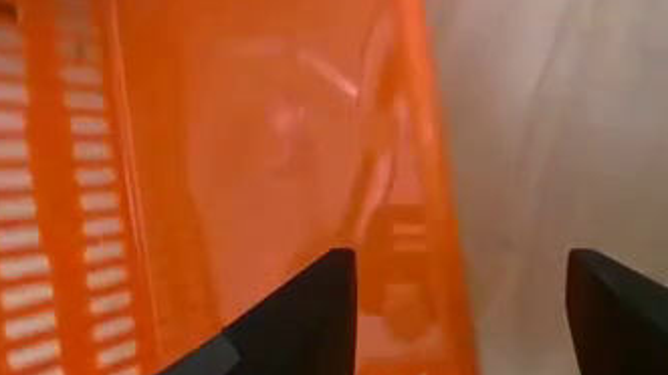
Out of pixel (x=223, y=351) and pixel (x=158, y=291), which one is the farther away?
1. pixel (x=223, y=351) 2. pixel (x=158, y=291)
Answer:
2. pixel (x=158, y=291)
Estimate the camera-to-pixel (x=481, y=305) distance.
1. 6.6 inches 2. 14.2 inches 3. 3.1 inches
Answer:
1. 6.6 inches
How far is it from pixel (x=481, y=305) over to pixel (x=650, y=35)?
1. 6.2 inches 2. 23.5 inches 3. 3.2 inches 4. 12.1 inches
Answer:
3. 3.2 inches
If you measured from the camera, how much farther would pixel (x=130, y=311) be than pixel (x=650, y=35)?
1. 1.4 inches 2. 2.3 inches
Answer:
1. 1.4 inches
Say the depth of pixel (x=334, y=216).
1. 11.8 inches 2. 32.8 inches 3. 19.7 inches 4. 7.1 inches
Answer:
4. 7.1 inches
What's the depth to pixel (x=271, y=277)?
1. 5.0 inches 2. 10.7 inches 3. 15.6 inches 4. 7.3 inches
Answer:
4. 7.3 inches
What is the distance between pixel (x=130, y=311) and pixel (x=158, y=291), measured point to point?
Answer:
0.4 inches
